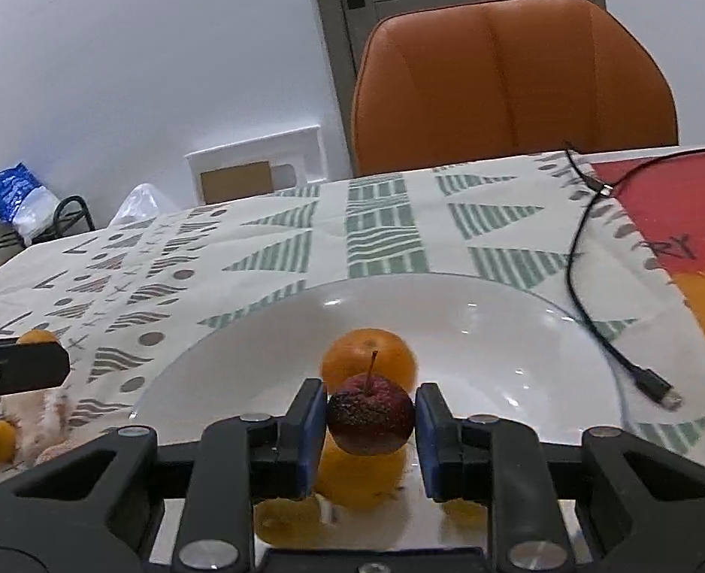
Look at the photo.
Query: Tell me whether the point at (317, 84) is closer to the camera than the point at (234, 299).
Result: No
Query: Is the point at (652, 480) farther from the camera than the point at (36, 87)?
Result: No
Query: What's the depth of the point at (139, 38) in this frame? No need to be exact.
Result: I'd estimate 162 cm.
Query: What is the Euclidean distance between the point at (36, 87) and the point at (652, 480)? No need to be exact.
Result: Somewhere around 216 cm.
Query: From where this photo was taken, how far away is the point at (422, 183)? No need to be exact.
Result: 53 cm.
